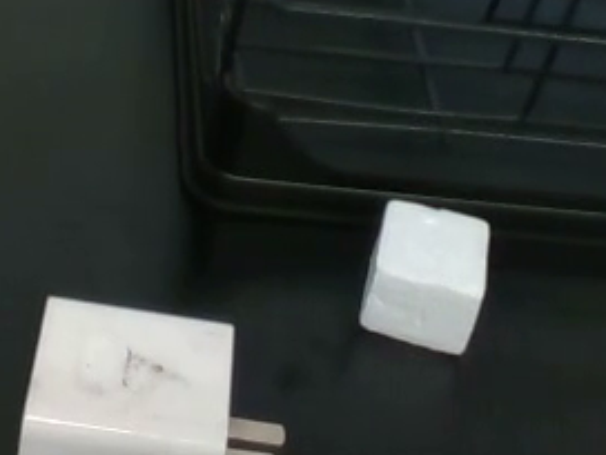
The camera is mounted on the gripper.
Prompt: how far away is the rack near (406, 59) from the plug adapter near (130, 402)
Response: 22.3 cm

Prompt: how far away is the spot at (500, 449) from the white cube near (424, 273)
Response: 6.2 cm

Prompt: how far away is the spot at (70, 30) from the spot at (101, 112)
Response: 5.8 cm

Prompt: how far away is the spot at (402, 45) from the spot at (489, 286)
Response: 12.5 cm

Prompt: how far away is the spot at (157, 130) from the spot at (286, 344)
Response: 11.6 cm

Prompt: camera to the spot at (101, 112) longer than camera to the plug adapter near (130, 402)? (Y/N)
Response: Y

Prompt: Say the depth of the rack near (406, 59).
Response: 54.1 cm

